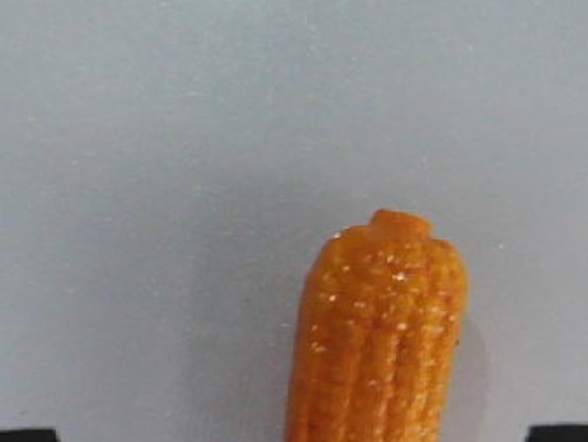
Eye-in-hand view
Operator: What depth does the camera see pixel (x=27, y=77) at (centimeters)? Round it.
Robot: 30 centimeters
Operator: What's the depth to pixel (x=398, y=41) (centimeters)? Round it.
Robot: 28 centimeters
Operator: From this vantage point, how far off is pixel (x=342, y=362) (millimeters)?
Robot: 223 millimeters
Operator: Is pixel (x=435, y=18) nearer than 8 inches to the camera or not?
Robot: nope
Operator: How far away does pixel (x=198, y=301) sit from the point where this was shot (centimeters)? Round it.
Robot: 27 centimeters
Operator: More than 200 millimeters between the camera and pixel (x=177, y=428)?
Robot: yep
